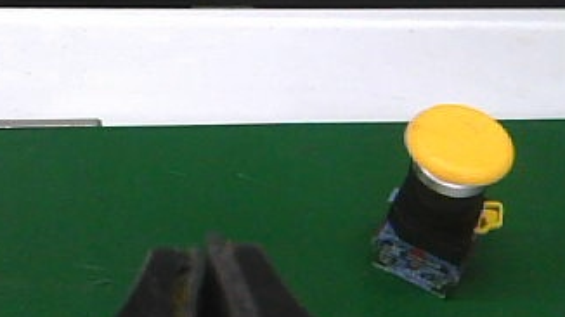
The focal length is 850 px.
Quick check: the yellow round button cap located at (453, 141) wider than 2 cm? Write 1 for yes and 0 for no.
1
Checking: how far is the yellow round button cap located at (453, 141) from my camera right now? [cm]
31.5 cm
